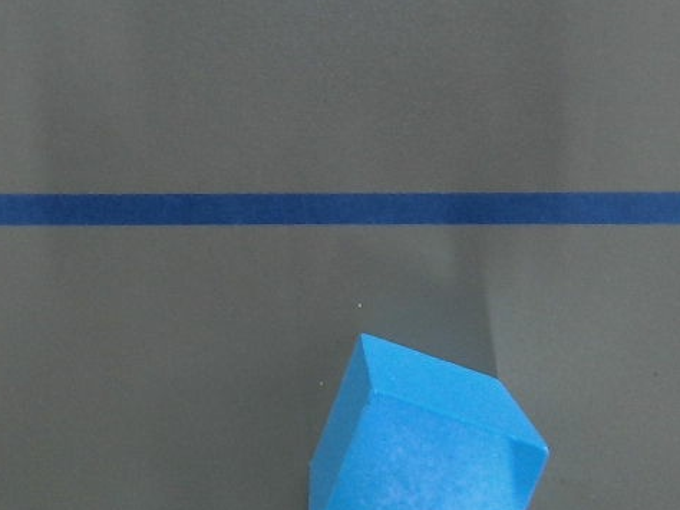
From the lens, the spot at [39, 226] is about 0.209 metres away.
From the viewpoint of this photo, the spot at [452, 362] is 0.221 metres away.
The real-world distance between the spot at [42, 339] and the spot at [501, 48] is approximately 0.175 metres.
The spot at [42, 339] is at a depth of 0.216 metres.
